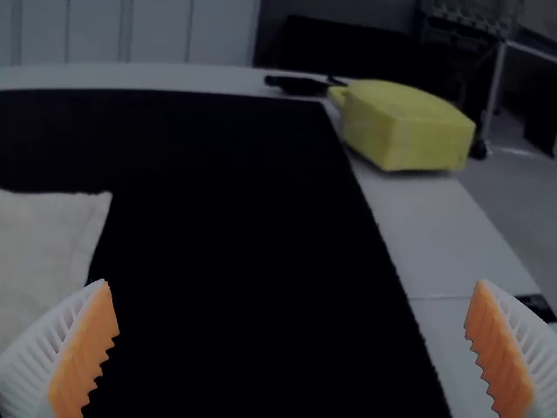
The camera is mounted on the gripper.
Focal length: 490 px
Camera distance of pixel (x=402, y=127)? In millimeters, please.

From the viewpoint of this photo, pixel (x=402, y=127) is 616 mm away.

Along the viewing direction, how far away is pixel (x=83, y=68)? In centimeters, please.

Looking through the camera, pixel (x=83, y=68) is about 97.3 cm away.

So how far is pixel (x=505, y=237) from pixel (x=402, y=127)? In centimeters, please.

Pixel (x=505, y=237) and pixel (x=402, y=127) sit about 174.3 cm from each other.

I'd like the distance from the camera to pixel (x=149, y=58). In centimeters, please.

Pixel (x=149, y=58) is at a depth of 343.7 cm.

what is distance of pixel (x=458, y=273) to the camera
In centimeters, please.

Pixel (x=458, y=273) lies at roughly 49.6 cm from the camera.

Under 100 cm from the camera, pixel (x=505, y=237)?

No.

